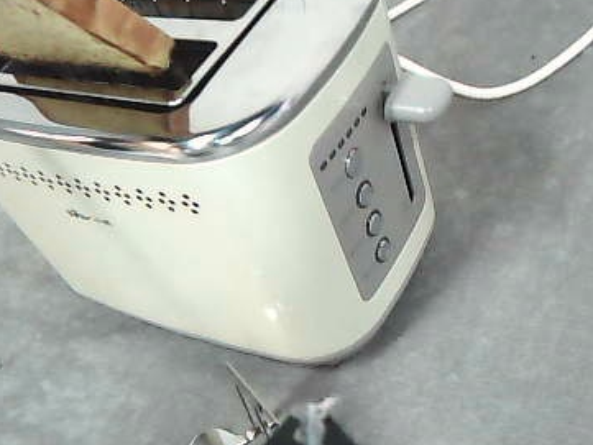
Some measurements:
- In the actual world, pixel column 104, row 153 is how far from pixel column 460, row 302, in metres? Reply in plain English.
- The direct distance between pixel column 104, row 153 and pixel column 460, row 302 works out to 0.220 m.
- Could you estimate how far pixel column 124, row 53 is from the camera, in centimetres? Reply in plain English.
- Pixel column 124, row 53 is at a depth of 31.4 cm.
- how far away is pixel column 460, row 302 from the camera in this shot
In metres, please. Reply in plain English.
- The depth of pixel column 460, row 302 is 0.430 m.
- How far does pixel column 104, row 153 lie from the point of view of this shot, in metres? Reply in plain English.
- In camera coordinates, pixel column 104, row 153 has a depth of 0.331 m.
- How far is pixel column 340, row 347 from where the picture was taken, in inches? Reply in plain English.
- The distance from the camera to pixel column 340, row 347 is 15.7 in.
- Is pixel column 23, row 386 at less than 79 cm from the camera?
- Yes.
